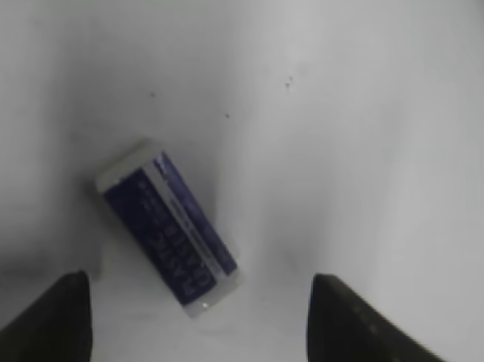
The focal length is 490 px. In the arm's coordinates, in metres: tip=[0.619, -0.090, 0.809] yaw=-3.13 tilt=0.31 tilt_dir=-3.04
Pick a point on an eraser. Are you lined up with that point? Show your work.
Eraser: at (169, 227)
Where the gripper would land: (176, 279)
Offset right in the picture ≈ -0.002 m
Offset up in the picture ≈ 0.016 m
Picture right, in the arm's axes = (cos(yaw), sin(yaw)) = (cos(-3.13), sin(-3.13)) = (-1.000, -0.012)
Picture up, in the arm's axes = (-sin(yaw), cos(yaw)) = (0.012, -1.000)
Move = offset right × picture right + offset up × picture up = -0.002 × (-1.000, -0.012) + 0.016 × (0.012, -1.000) = (0.002, -0.016) m
New position = tip + move = (0.619, -0.090) + (0.002, -0.016) = (0.621, -0.106) m
Distance to move = √(0.002² + (-0.016)²) = 0.016 m
Lined up (within 0.02 m)? 0.016 < 0.02, so yes
